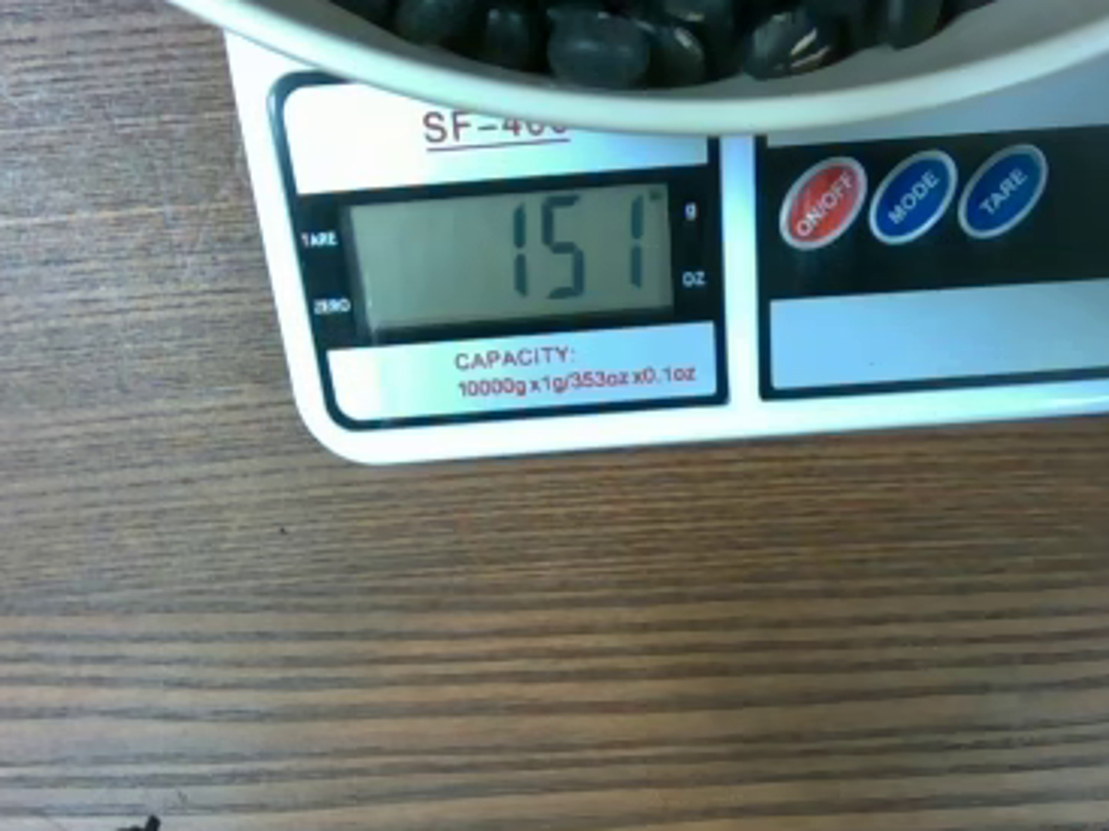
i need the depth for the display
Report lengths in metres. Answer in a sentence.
The depth is 0.158 m.
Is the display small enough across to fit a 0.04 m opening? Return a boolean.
True
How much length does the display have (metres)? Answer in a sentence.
It measures roughly 0.050 m.
